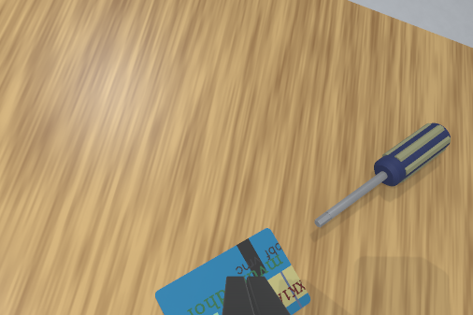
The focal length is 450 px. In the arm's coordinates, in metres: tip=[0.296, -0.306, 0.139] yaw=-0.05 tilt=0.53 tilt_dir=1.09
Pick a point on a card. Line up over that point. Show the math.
Card: pixel (208, 280)
Where the gripper would land: (185, 309)
Gap right in the picture ≈ 0.014 m
Gap up in the picture ≈ 0.017 m
Picture right, in the arm's axes = (cos(yaw), sin(yaw)) = (cos(-0.05), sin(-0.05)) = (0.999, -0.050)
Picture up, in the arm's axes = (-sin(yaw), cos(yaw)) = (0.050, 0.999)
Move = gap right × picture right + gap up × picture up = 0.014 × (0.999, -0.050) + 0.017 × (0.050, 0.999) = (0.015, 0.016) m
New position = tip + move = (0.296, -0.306) + (0.015, 0.016) = (0.311, -0.290) m
Distance to move = √(0.015² + 0.016²) = 0.022 m
Lined up to begin with (within 0.02 m)? 0.022 ≥ 0.02, so no
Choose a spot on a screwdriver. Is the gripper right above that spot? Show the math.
Screwdriver: pixel (397, 164)
Where the gripper would land: (185, 309)
Gap right in the picture ≈ 0.144 m
Gap up in the picture ≈ 0.096 m
Picture right, in the arm's axes = (cos(yaw), sin(yaw)) = (cos(-0.05), sin(-0.05)) = (0.999, -0.050)
Picture up, in the arm's axes = (-sin(yaw), cos(yaw)) = (0.050, 0.999)
Move = gap right × picture right + gap up × picture up = 0.144 × (0.999, -0.050) + 0.096 × (0.050, 0.999) = (0.149, 0.089) m
New position = tip + move = (0.296, -0.306) + (0.149, 0.089) = (0.445, -0.217) m
Distance to move = √(0.149² + 0.089²) = 0.174 m
Lined up (within 0.02 m)? 0.174 ≥ 0.02, so no
